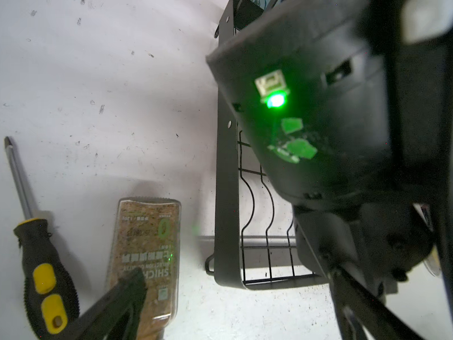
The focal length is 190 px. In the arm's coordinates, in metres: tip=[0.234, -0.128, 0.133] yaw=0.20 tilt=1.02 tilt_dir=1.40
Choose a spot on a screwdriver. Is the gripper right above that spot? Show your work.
Screwdriver: pixel (40, 253)
Where the gripper would land: (170, 271)
Error right in the image ≈ -0.100 m
Error up in the image ≈ 0.013 m
Image right, in the arm's axes = (cos(yaw), sin(yaw)) = (cos(0.20), sin(0.20)) = (0.980, 0.199)
Image up, in the arm's axes = (-sin(yaw), cos(yaw)) = (-0.199, 0.980)
Move = error right * image right + error up * image up = -0.100 * (0.980, 0.199) + 0.013 * (-0.199, 0.980) = (-0.101, -0.007) m
Target = tip + move = (0.234, -0.128) + (-0.101, -0.007) = (0.133, -0.135) m
Distance to move = sqrt((-0.101)^2 + (-0.007)^2) = 0.101 m
Lined up (within 0.02 m)? 0.101 >= 0.02, so no
